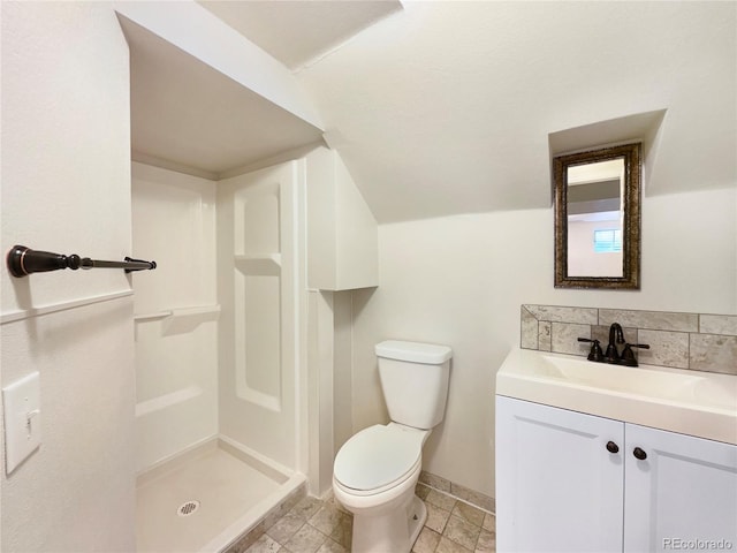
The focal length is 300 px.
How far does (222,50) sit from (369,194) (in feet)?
2.91

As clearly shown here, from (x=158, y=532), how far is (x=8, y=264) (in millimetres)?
1621

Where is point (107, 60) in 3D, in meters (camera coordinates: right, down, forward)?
(-0.66, -0.55, 0.75)

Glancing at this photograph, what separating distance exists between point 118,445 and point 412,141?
149cm

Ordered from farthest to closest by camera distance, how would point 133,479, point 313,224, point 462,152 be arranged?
point 313,224 → point 462,152 → point 133,479

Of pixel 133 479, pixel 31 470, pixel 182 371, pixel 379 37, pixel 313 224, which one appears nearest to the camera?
pixel 31 470

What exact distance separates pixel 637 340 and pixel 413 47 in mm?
1442

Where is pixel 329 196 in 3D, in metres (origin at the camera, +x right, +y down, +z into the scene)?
(-0.20, -0.42, 1.54)

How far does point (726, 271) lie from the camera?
3.58ft

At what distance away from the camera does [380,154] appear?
147cm

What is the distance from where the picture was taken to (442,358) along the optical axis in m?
1.48

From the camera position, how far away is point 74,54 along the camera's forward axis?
25.2 inches

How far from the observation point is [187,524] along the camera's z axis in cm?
146

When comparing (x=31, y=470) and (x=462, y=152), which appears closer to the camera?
(x=31, y=470)

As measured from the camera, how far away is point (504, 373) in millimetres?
1088

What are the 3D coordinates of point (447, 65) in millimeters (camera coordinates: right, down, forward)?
(287, -770, 1080)

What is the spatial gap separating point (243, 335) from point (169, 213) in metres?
0.88

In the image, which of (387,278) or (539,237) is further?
(387,278)

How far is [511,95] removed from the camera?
3.63 feet

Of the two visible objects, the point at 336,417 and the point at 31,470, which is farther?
the point at 336,417

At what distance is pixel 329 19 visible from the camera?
102 cm

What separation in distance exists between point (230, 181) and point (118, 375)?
1479mm

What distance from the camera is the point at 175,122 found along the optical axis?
1.33 meters
